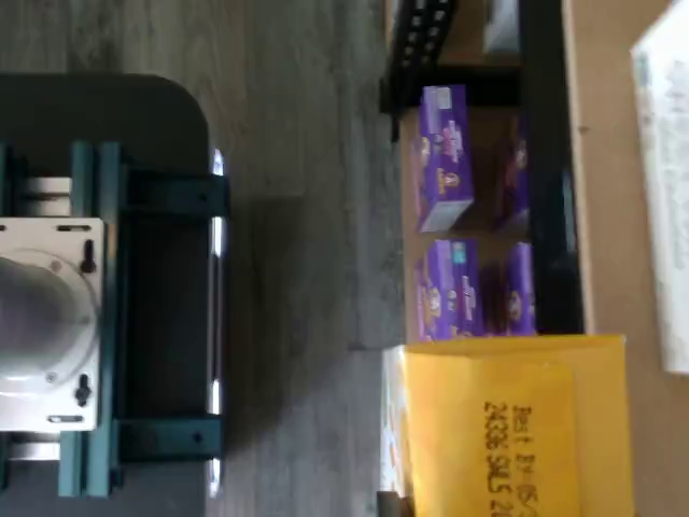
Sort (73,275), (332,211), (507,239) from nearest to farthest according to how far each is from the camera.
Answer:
1. (73,275)
2. (507,239)
3. (332,211)

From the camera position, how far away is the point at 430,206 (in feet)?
2.610

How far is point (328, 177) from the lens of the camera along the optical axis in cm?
103.8

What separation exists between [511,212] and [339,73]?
0.406 metres

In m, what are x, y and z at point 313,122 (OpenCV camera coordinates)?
(-0.065, -0.239, 1.051)

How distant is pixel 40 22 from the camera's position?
3.481 ft

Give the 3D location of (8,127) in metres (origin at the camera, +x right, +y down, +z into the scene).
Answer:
(-0.359, -0.148, 0.679)

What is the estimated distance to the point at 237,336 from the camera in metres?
0.995

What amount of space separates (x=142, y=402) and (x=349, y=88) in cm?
62.8

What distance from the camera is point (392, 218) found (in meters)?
1.032

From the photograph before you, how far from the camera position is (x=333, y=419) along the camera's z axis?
0.981 meters

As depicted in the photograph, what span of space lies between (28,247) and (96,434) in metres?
0.180

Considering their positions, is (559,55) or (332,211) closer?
(559,55)

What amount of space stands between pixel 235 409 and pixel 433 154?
1.608 feet

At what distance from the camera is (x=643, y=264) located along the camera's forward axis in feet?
0.926

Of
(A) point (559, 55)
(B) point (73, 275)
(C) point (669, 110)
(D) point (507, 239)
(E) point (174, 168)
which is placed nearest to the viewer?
(C) point (669, 110)

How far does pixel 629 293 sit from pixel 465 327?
17.71 inches

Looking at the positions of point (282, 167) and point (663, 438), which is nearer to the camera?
point (663, 438)

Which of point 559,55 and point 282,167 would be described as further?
point 282,167

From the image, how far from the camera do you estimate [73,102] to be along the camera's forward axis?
68.6 cm

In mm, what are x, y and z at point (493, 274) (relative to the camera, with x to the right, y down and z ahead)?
(187, 5, 868)

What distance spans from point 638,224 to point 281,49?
0.887m

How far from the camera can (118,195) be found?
2.010ft
